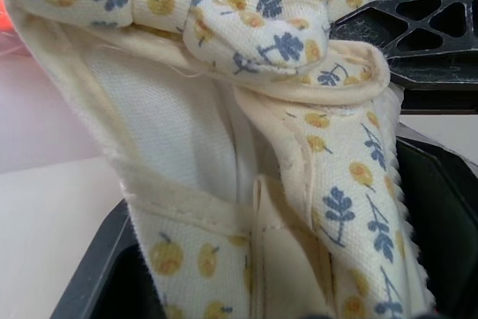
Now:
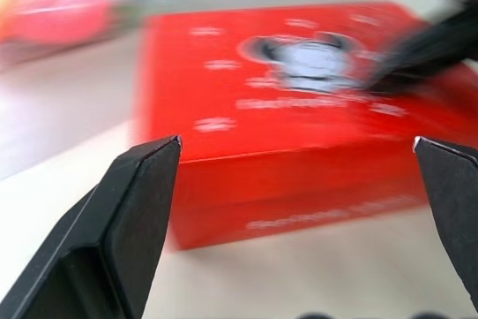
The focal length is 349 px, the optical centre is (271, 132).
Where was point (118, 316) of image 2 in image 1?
on the gripper
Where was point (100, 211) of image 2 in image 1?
on the gripper
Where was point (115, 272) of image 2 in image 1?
on the gripper
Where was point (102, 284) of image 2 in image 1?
on the gripper
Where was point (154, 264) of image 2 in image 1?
on the gripper
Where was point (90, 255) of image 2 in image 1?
on the gripper
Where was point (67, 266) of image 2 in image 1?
on the gripper
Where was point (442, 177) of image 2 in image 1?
on the gripper
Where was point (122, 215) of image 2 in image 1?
on the gripper
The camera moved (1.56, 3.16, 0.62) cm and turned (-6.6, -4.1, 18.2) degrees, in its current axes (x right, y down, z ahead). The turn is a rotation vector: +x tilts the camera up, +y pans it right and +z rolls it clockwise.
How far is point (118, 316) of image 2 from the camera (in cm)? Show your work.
Same point in image 1: it moves with the camera, so can't triangulate
Estimated depth ≈ 6.8 cm
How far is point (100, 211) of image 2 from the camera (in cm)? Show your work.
Same point in image 1: it moves with the camera, so can't triangulate
Estimated depth ≈ 6.4 cm
